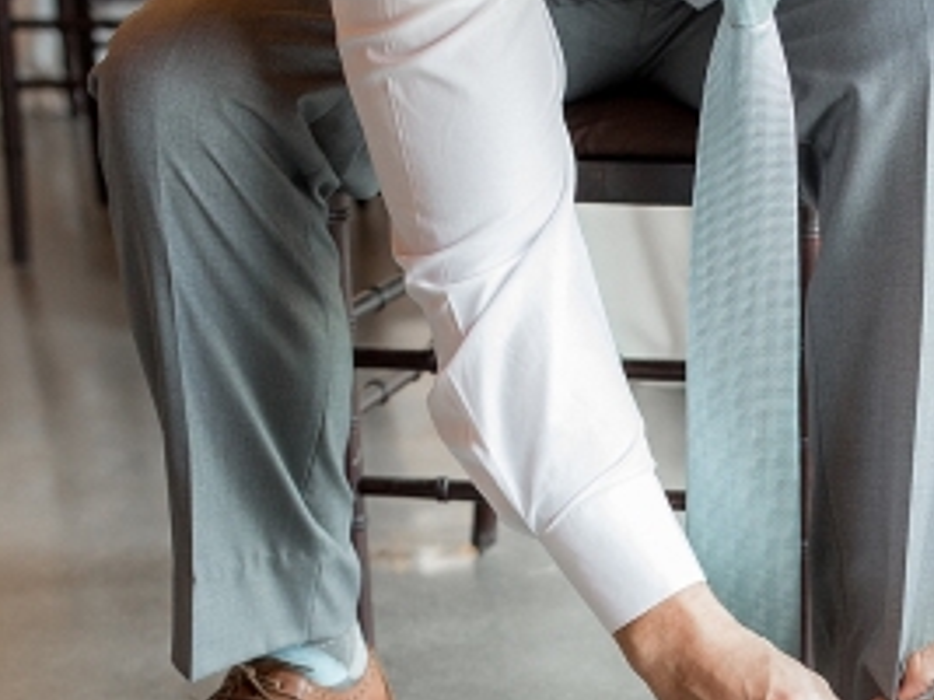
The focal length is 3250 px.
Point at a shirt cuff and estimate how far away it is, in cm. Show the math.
Location: (624, 551)
Opposite edges: (561, 516), (687, 586)
Span in pixels = √((687 - 561)² + (586 - 516)²) = 144 px
True span ≈ 10.4 cm
Depth = focal length × true span / span in pixels = 3250 × 10.4 / 144 = 234.7 cm
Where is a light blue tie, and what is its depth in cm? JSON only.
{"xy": [746, 285], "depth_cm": 245.8}
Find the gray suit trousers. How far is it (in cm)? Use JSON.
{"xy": [285, 334], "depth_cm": 263.9}
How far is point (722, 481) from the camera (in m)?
2.488
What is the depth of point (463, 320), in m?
2.329
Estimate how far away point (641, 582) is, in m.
2.348
